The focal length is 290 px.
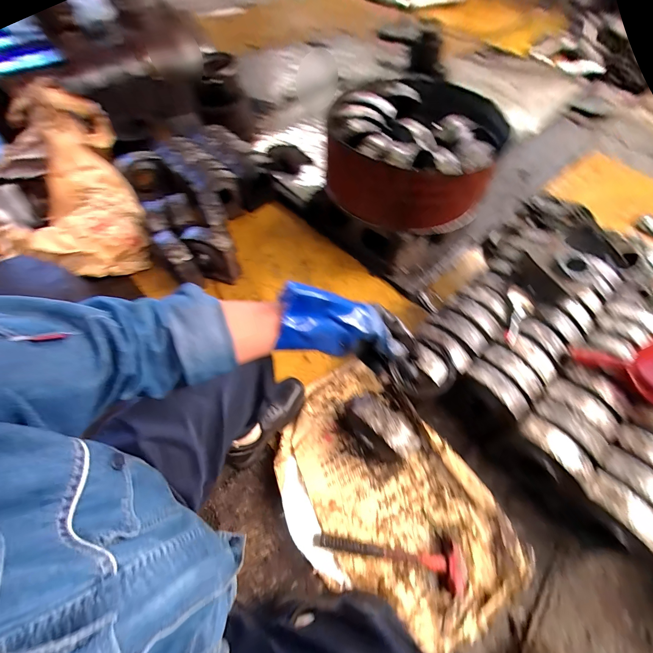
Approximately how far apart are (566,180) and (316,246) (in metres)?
1.230

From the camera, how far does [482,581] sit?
645 mm

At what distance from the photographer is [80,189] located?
1.071 m

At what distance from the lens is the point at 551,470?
2.051 ft

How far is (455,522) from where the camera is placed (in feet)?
2.309

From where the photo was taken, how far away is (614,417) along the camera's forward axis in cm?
68.2

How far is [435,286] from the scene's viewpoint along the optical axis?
43.03 inches

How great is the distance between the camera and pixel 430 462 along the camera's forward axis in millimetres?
765

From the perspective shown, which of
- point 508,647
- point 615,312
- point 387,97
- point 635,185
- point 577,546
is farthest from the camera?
point 635,185

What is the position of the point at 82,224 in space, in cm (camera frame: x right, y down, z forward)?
(-84.1, -35.2, 99.9)

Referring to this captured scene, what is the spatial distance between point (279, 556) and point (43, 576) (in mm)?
616

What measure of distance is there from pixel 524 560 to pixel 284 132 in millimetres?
2259

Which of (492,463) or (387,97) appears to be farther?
(387,97)

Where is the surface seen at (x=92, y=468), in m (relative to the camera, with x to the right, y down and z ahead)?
(-0.191, 0.116, 0.238)

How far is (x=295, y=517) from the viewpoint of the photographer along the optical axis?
686 millimetres

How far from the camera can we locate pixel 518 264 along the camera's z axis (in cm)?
86.9

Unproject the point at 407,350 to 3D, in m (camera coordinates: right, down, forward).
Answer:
(0.120, 0.036, 0.431)

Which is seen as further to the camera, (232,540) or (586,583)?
(586,583)

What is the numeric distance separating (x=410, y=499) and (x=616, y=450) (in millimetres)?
463

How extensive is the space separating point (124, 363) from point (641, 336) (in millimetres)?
1151

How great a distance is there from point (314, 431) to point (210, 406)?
0.432 m

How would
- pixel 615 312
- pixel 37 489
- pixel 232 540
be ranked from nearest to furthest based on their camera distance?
pixel 37 489, pixel 232 540, pixel 615 312

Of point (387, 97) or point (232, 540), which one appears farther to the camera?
point (387, 97)
